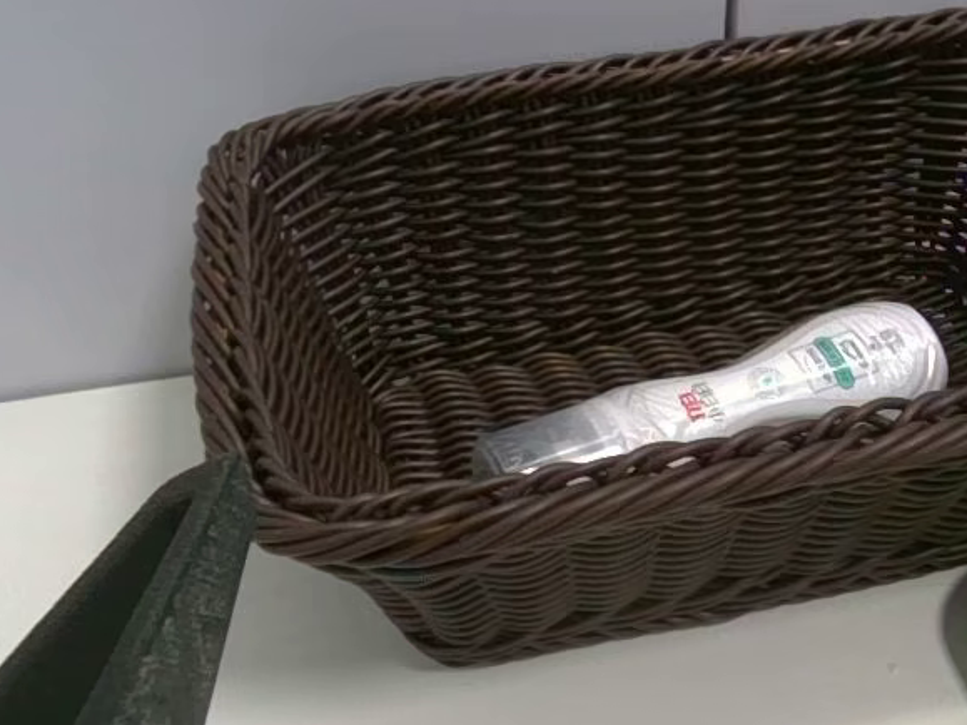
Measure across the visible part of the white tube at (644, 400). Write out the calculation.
Real span ≈ 14.7 cm
Edge pixels: (484, 434), (939, 339)
Span in pixels = √((939 - 484)² + (434 - 339)²) = 465 px
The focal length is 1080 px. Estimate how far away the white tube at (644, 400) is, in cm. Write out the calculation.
Depth = focal length · real span / span in pixels = 1080 · 14.7 / 465 = 34.1 cm
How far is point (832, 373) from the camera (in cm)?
33.2
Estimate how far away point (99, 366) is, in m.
0.422
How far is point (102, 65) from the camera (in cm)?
34.4
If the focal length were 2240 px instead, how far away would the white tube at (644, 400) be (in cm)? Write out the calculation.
Depth = focal length · real span / span in pixels = 2240 · 14.7 / 465 = 70.8 cm
